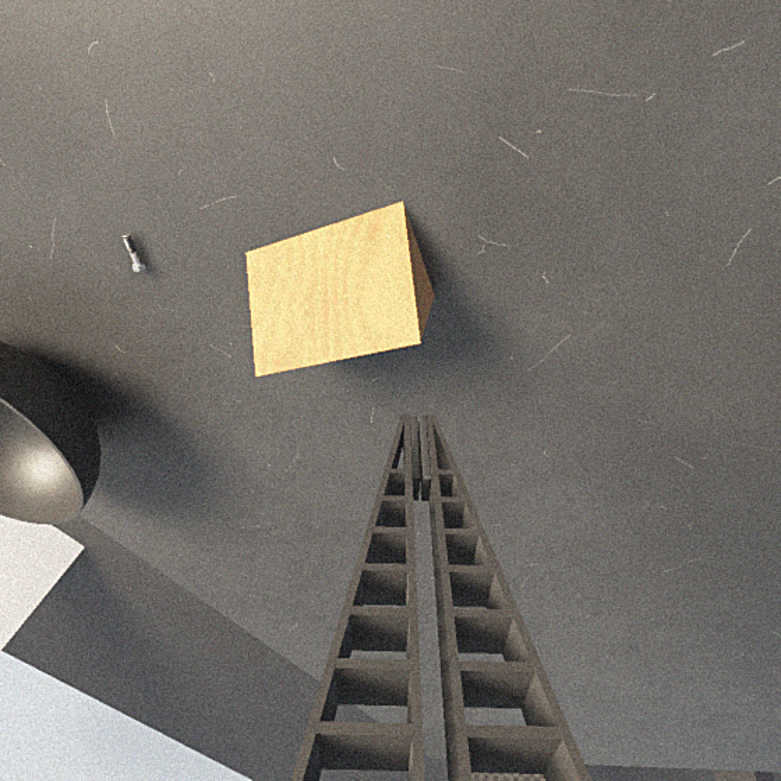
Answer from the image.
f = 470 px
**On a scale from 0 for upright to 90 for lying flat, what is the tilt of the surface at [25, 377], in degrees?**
23

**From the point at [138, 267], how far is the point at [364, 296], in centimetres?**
13

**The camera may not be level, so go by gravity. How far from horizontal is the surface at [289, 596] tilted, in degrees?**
0

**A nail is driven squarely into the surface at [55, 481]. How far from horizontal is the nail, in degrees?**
32

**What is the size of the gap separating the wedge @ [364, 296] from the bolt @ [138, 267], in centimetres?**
6

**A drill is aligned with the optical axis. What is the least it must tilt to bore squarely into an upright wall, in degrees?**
49

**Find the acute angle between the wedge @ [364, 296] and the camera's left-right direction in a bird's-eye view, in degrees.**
21

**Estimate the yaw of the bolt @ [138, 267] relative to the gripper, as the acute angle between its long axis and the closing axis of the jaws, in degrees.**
85

